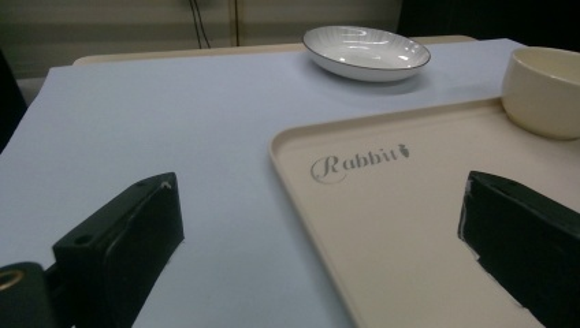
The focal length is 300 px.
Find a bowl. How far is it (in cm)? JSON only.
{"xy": [370, 55], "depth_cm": 46.4}
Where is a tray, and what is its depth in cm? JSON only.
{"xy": [374, 171], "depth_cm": 25.3}
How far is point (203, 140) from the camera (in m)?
0.28
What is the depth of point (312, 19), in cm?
155.7
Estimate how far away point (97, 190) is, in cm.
22.3
